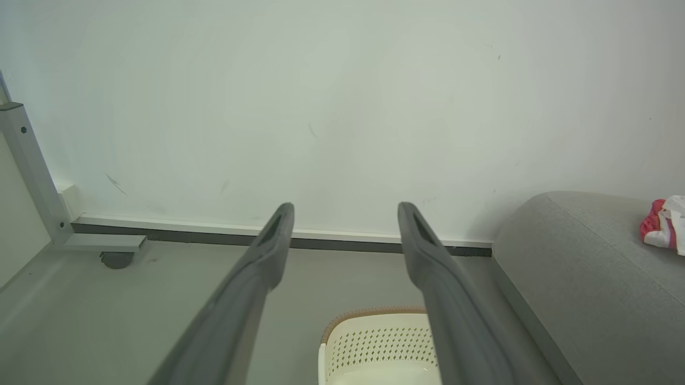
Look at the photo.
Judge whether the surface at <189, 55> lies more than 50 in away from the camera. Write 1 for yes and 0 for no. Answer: 0
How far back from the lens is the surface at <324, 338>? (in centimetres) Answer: about 44.2 cm
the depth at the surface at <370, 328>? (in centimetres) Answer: about 52.1 cm
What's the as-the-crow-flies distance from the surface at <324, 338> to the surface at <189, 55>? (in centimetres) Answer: about 62.3 cm
